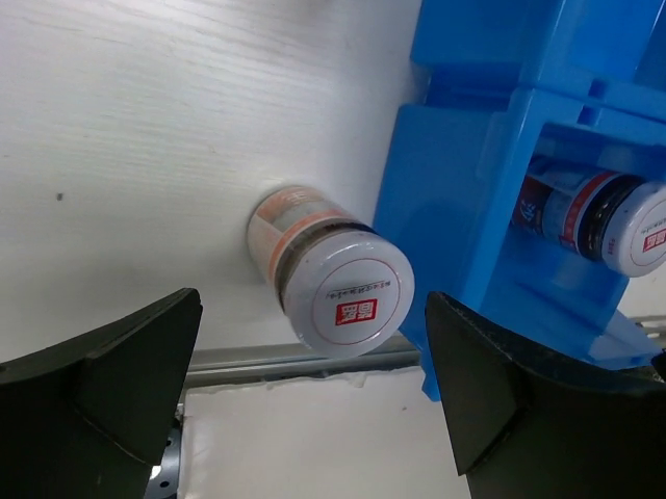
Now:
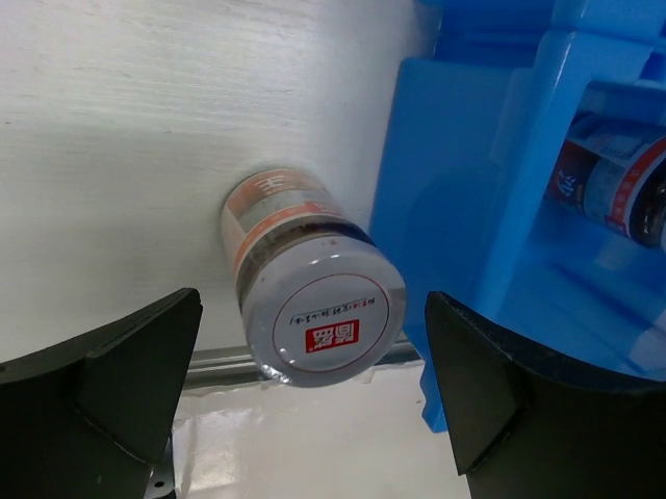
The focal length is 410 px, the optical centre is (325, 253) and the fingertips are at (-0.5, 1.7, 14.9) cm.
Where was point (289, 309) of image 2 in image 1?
[326, 285]
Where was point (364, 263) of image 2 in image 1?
[383, 251]
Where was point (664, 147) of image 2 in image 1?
[601, 180]
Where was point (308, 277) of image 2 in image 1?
[341, 259]
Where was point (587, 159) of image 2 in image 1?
[543, 191]
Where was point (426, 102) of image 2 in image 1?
[421, 138]
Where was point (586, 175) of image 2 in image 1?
[543, 203]
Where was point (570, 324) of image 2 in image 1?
[537, 327]
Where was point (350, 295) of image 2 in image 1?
[371, 277]
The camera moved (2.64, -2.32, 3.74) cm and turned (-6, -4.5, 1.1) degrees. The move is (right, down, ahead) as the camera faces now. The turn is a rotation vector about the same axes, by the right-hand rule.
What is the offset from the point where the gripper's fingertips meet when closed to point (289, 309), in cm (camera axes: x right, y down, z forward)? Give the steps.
Same point in image 1: (326, 285)
Lens distortion: small
Corrected for the turn = (326, 285) rotated by (6, 4.5, -1.1) degrees = (358, 242)
Parallax in x = 358 - 289 = 69 px
Pixels from centre = 358 - 325 = 33 px
Depth = (focal length * move right - pixels from centre * move ahead) / parallax = (410 * 2.64 - 33 * 3.74) / 69 = (1082.4 - 123.42) / 69 = 958.98 / 69 = 13.9 cm
Right of the camera = (x - centre x) * depth / focal length = (289 - 325) * 13.9 / 410 = -1.2 cm
Down from the camera = (y - centre y) * depth / focal length = (309 - 253) * 13.9 / 410 = 1.9 cm
Offset = (right, down, depth) - fingertips = (-1.2, 1.9, 13.9) - (-0.5, 1.7, 14.9) = (-0.7, 0.2, -1.0) cm
Would closing now pinch that exact spot? yes
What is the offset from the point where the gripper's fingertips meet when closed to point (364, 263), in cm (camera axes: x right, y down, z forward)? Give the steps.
Same point in image 1: (383, 251)
Lens distortion: small
Corrected for the turn = (383, 251) rotated by (6, 4.5, -1.1) degrees = (416, 206)
Parallax in y = 206 - 263 = -57 px
Pixels from centre = 206 - 253 = -47 px
Depth = (focal length * move down - pixels from centre * move ahead) / parallax = (410 * (-2.32) - (-47) * 3.74) / (-57) = (-951.2 - (-175.78)) / (-57) = -775.42 / (-57) = 13.6 cm
Right of the camera = (x - centre x) * depth / focal length = (364 - 325) * 13.6 / 410 = 1.3 cm
Down from the camera = (y - centre y) * depth / focal length = (263 - 253) * 13.6 / 410 = 0.3 cm
Offset = (right, down, depth) - fingertips = (1.3, 0.3, 13.6) - (-0.5, 1.7, 14.9) = (1.8, -1.4, -1.3) cm
Would closing now pinch that exact spot? no
